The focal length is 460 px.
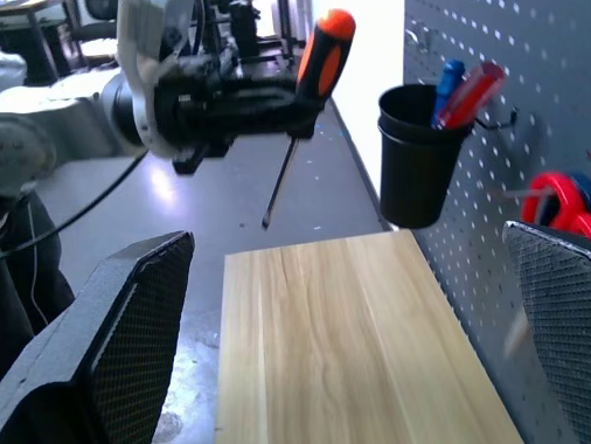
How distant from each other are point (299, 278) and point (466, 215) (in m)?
0.255

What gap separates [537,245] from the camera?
9.1cm

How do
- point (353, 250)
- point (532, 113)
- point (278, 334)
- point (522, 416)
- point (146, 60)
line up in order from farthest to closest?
1. point (353, 250)
2. point (278, 334)
3. point (522, 416)
4. point (532, 113)
5. point (146, 60)

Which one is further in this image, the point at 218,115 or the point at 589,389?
the point at 218,115

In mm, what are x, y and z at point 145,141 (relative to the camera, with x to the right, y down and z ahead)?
(-101, -54, 312)

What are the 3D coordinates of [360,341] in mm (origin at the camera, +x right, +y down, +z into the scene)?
(76, 140, 539)

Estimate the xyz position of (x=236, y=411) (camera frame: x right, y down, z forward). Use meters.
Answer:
(-0.061, 0.199, 0.486)

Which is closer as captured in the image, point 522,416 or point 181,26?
point 181,26

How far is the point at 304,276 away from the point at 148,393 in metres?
0.581

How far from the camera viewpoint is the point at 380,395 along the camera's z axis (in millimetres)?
477

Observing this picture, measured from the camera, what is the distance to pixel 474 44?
399mm

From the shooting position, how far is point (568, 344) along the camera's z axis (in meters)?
0.081

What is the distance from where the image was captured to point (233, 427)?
471mm

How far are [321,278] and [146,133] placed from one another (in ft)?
1.294

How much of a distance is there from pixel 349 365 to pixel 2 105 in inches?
15.99

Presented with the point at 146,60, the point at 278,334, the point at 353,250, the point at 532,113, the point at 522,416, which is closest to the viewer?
the point at 146,60

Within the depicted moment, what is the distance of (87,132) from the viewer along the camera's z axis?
1.082ft

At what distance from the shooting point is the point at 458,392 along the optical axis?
18.31 inches

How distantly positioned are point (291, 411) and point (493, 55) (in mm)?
386

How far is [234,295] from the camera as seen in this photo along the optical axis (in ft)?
2.107

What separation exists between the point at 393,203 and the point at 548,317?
357mm

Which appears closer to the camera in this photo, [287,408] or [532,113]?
[532,113]

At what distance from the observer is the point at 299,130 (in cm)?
31.6
